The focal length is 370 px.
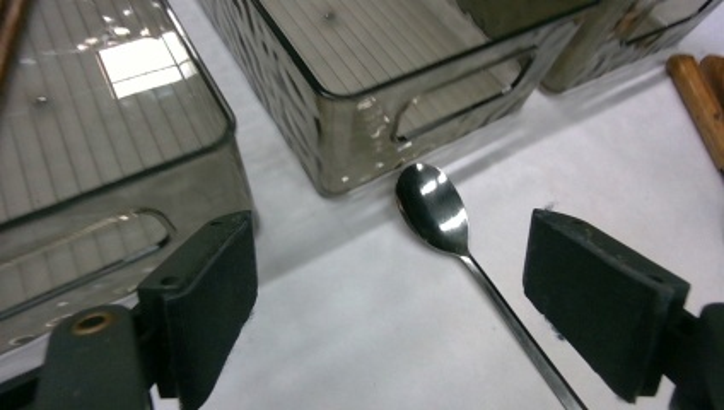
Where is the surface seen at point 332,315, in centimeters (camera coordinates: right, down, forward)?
(-1.4, 5.1, 17.2)

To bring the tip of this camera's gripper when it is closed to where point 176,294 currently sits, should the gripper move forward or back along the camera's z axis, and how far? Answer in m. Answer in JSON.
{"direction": "back", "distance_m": 0.051}

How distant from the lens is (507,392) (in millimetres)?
163

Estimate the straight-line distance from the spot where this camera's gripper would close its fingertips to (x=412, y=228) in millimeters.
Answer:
80

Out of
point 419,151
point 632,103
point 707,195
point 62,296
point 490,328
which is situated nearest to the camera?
point 62,296

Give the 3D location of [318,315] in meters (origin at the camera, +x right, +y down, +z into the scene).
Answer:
(-0.020, 0.051, 0.171)

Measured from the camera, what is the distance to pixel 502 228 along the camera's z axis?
202 mm

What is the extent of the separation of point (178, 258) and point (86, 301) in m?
0.109

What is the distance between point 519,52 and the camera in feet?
0.565

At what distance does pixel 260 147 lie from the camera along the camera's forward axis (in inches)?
8.32

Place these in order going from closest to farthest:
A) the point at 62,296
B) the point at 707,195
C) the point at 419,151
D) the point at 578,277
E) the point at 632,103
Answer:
the point at 578,277
the point at 62,296
the point at 419,151
the point at 707,195
the point at 632,103

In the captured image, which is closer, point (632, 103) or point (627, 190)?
point (627, 190)

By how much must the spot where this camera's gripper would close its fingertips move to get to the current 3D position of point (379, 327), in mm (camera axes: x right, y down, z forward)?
(-1, 49, 58)

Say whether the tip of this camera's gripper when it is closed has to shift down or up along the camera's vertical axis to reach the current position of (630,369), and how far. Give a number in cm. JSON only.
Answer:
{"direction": "down", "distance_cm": 2.3}

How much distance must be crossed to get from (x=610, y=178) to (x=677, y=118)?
0.280 ft

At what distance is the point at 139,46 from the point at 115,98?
0.044m

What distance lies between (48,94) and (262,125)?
12.3cm

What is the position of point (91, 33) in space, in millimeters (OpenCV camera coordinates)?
(-175, -111, 238)

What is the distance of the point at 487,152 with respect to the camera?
0.225 meters

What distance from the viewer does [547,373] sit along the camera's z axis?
0.168 meters

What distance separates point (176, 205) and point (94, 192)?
0.027 meters

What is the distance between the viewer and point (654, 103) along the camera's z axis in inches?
10.24

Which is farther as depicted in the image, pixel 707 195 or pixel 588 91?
pixel 588 91

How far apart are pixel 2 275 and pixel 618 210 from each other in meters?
0.280

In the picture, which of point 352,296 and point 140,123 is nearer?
point 352,296

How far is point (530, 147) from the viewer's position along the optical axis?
23.0 cm

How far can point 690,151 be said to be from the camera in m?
0.241
